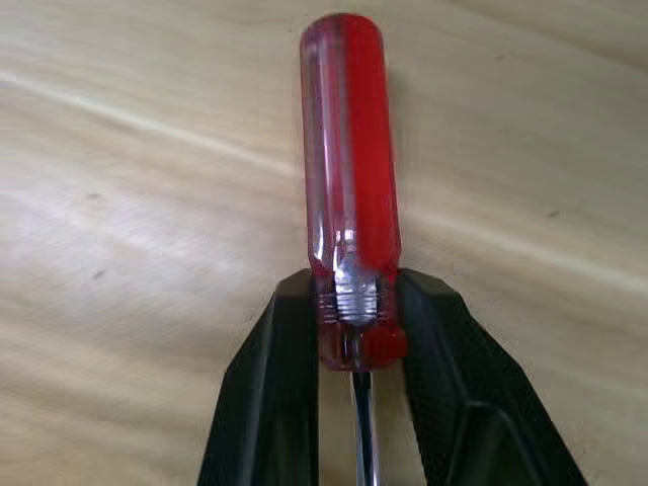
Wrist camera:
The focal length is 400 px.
i need the depth for point column 175, row 446
A) 7.9 inches B) 11.5 inches C) 3.8 inches D) 5.5 inches
-> C)
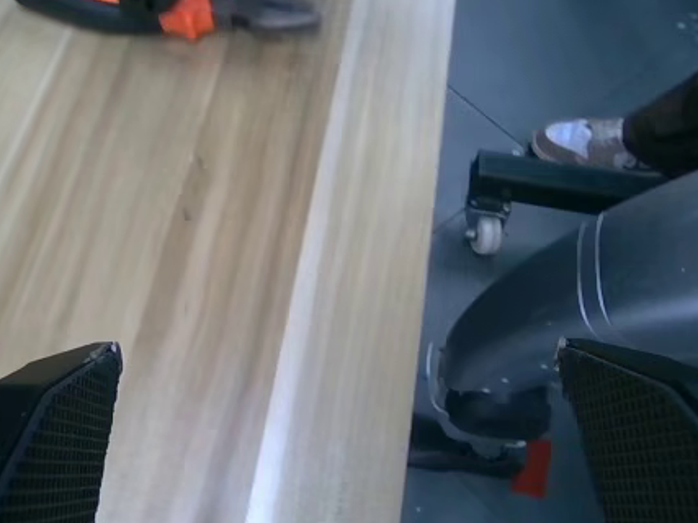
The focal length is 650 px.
i need the depth for point column 49, row 494
A) 2.8 inches B) 1.8 inches
-> A)
